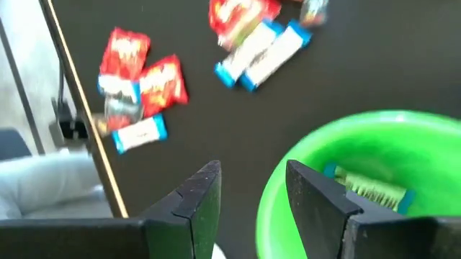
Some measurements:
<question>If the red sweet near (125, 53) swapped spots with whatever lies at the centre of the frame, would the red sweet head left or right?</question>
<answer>Right.</answer>
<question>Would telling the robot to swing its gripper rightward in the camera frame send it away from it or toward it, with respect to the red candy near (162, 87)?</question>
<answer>Away from it.</answer>
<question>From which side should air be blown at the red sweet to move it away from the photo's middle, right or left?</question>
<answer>Right.</answer>
